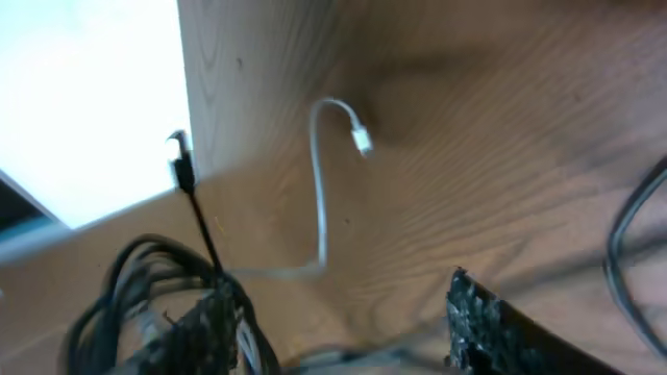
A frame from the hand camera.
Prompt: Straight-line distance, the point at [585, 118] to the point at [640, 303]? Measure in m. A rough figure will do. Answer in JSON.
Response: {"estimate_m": 0.10}

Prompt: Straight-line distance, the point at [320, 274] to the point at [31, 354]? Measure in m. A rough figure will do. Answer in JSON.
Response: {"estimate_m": 0.76}

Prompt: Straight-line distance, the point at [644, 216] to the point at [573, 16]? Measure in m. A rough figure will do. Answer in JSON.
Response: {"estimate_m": 0.09}

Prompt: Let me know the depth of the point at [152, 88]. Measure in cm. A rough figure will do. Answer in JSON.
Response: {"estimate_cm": 65}

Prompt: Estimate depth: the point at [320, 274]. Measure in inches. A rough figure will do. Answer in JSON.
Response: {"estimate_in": 20}

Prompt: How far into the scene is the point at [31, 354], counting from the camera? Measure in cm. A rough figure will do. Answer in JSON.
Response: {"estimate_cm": 77}

